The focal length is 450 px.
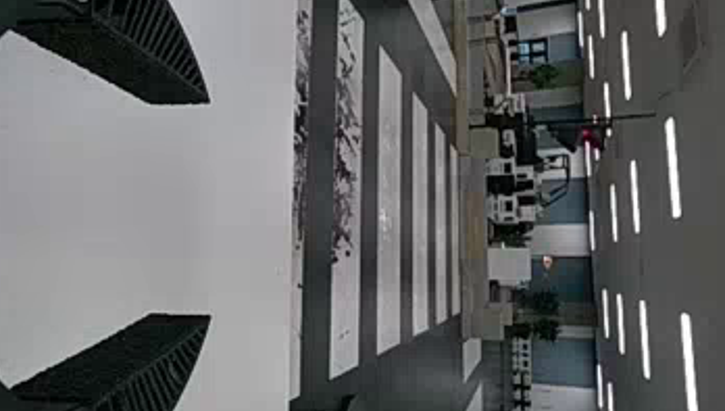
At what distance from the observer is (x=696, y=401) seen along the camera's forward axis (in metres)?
5.030

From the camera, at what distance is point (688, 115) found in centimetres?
502.0

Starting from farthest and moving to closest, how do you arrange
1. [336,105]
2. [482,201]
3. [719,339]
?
[482,201] → [719,339] → [336,105]

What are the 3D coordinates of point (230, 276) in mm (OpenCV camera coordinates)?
(-145, 78, 497)

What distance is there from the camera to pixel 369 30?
3.194m

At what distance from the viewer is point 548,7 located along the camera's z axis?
575.63 inches

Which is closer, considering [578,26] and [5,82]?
[5,82]

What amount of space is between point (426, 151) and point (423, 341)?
1.883 metres

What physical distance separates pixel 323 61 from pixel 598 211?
11.695 metres

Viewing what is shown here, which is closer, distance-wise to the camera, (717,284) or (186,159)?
(186,159)

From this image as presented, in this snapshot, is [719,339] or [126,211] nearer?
[126,211]

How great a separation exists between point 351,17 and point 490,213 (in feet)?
22.275

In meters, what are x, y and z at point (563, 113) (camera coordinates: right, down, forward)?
(6.421, -2.933, 14.385)

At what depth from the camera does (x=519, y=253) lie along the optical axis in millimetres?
8472

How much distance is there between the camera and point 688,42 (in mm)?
4863

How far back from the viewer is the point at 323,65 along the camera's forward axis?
248.8cm

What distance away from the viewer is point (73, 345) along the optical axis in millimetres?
331

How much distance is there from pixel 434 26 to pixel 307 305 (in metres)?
4.162

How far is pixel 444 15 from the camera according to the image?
5.975 metres

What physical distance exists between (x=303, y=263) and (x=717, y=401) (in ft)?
15.640

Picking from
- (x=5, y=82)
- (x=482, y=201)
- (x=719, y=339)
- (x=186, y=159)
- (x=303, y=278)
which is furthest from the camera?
(x=482, y=201)

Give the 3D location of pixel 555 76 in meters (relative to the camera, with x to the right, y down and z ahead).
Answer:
(6.117, -4.108, 14.294)

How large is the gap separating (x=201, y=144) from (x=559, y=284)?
15325mm
